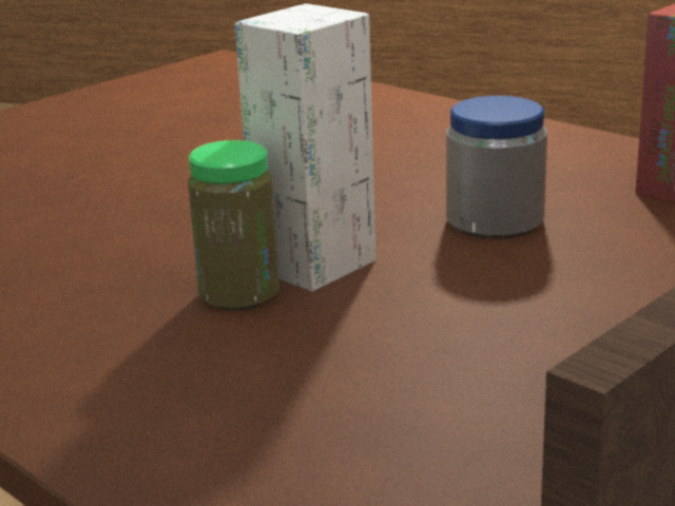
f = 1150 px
From this vantage point, how far off is the jar at (233, 225)? Answer in mm.
Answer: 823 mm.
What's the camera depth reading for the box at (312, 135)? Answer in mm.
Answer: The depth is 837 mm.
Check: the spot at pixel (342, 54) nearer than 1000 mm to camera?
Answer: yep
Do you think the spot at pixel (149, 115) or the spot at pixel (478, 451) is closer to the camera?
Answer: the spot at pixel (478, 451)
What's the range from the camera to the spot at pixel (411, 309)? Answer in mm.
Answer: Roughly 849 mm.
Which one is closer up, the spot at pixel (73, 200) or the spot at pixel (362, 162)?
Answer: The spot at pixel (362, 162) sits closer.
Work out how far the spot at pixel (635, 218) is from the camera's viewpoint. Answer in mm.
Answer: Estimated at 989 mm.
